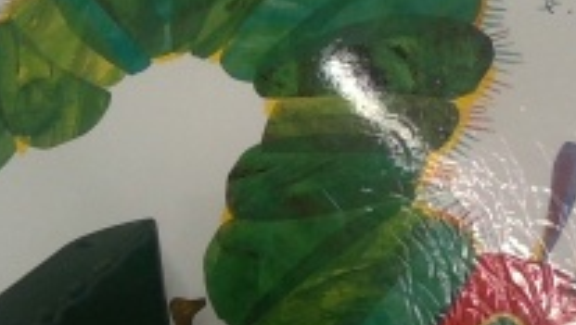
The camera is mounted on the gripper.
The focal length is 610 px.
[request] Check: pixel (x=96, y=18) nearer than 9 cm to camera?
[reply] no
[request] For this image, determine the depth of pixel (x=541, y=65). (Unit: centimetres) Just the number.
[reply] 9.8
[request] Pixel (x=563, y=170) — depth, in centimetres? Just the number.
[reply] 8.8
[request] Tell which is farther away: pixel (x=488, y=204) or pixel (x=165, y=6).
[reply] pixel (x=165, y=6)
[request] What's the camera depth reading for pixel (x=40, y=237), in centimetres? Just the number.
[reply] 11.3
